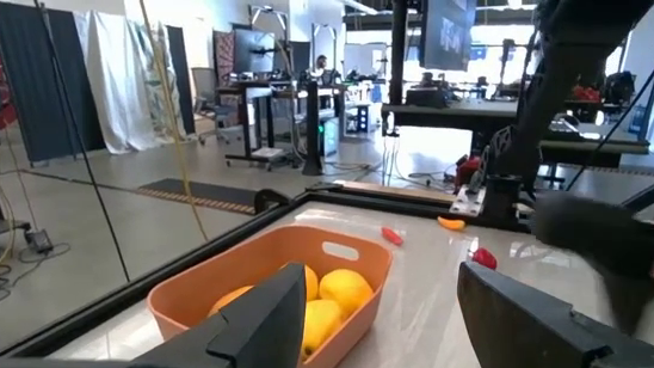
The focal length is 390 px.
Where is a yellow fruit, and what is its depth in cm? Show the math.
Location: (343, 286)
Edge pixels: (328, 273), (361, 306)
Apparent span = √((361 - 328)² + (306 - 273)²) = 47 px
True span ≈ 4.9 cm
Depth = focal length · true span / apparent span = 390 · 4.9 / 47 = 40.7 cm
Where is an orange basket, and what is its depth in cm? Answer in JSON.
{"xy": [203, 284], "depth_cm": 35.8}
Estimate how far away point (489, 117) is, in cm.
122.2
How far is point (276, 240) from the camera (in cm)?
44.2
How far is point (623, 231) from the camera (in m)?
0.19
